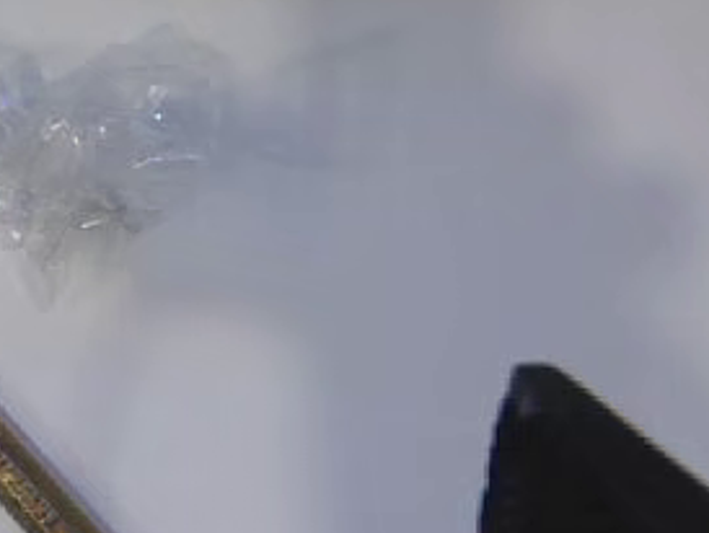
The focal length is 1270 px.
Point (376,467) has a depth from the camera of 0.351 m.
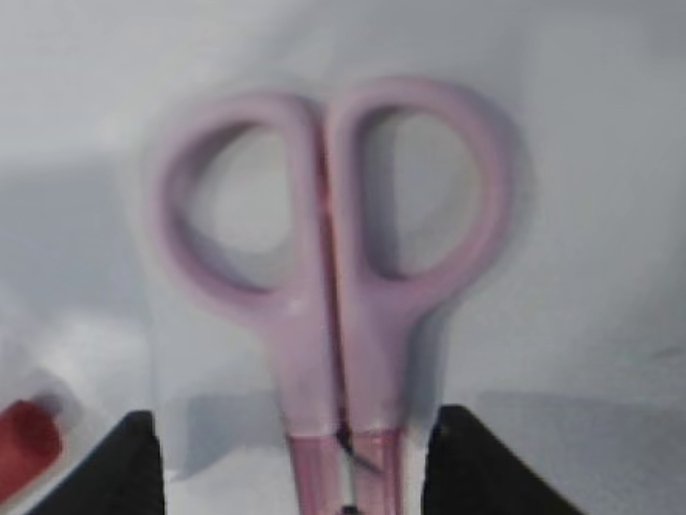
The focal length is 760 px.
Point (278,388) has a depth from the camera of 0.122 m.
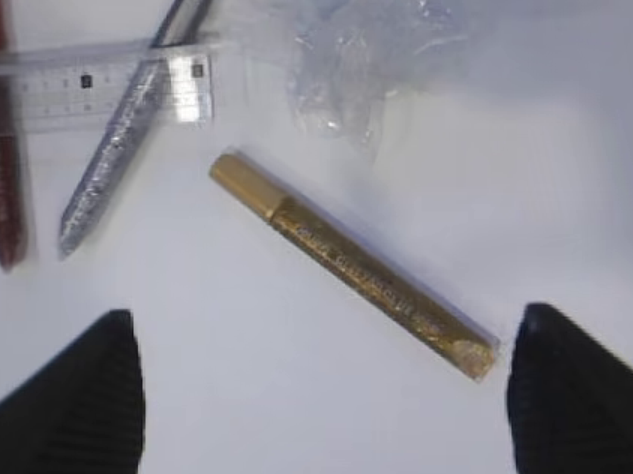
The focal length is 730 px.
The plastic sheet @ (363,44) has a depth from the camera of 0.273 m.
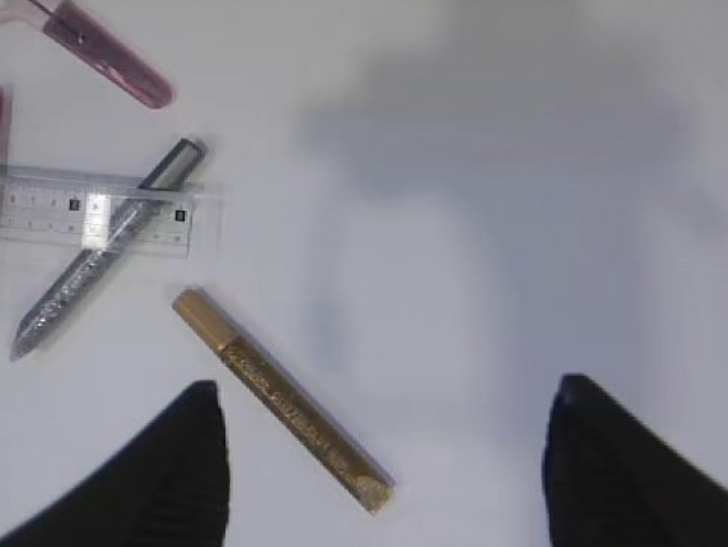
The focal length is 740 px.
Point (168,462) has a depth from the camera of 0.093 m.
